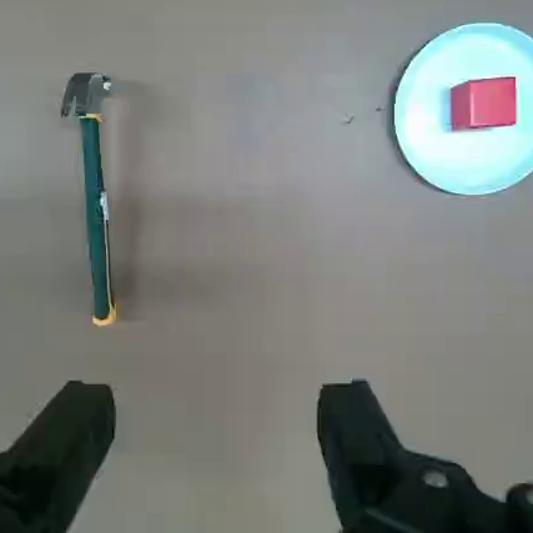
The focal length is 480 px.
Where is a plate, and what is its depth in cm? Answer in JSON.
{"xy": [447, 154], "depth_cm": 54.5}
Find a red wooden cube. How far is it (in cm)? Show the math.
Position in the image: (484, 102)
Endpoints: (481, 79), (485, 128)
Apparent size = √((485 − 481)² + (128 − 79)²) = 49 px
Actual size ≈ 4.9 cm
Depth = focal length × actual size ÷ apparent size = 480 × 4.9 ÷ 49 = 48.0 cm
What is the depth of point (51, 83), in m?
0.543
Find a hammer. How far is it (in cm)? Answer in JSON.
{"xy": [97, 209], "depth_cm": 52.6}
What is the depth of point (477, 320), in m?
0.582
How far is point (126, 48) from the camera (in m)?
0.536
